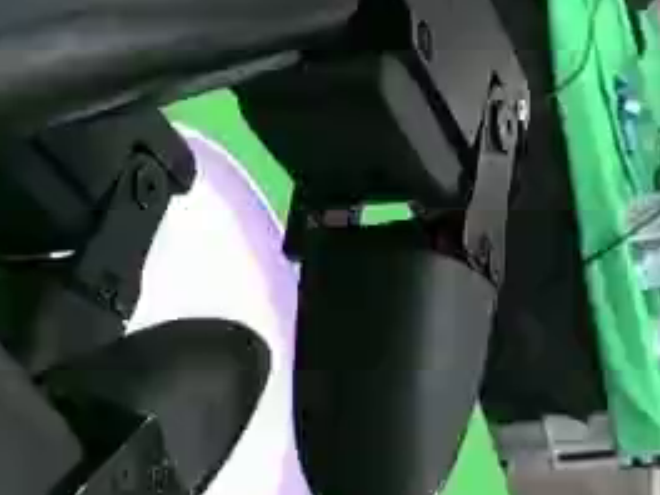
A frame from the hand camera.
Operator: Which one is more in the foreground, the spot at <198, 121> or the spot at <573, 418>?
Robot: The spot at <198, 121>
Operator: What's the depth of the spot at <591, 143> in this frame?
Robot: 35.4 inches
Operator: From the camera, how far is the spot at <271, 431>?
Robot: 16.6 inches
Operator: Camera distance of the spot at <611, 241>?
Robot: 36.4 inches
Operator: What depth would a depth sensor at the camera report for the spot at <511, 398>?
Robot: 39.8 inches
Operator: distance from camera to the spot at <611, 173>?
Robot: 36.2 inches
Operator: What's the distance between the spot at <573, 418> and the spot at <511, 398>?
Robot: 2.7 inches
